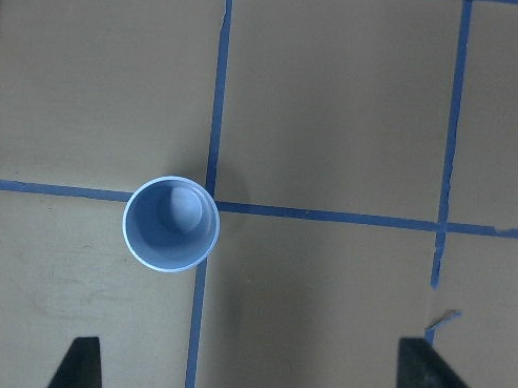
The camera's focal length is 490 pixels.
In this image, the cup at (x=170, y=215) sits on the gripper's left.
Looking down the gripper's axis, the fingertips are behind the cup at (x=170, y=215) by 33.7 cm.
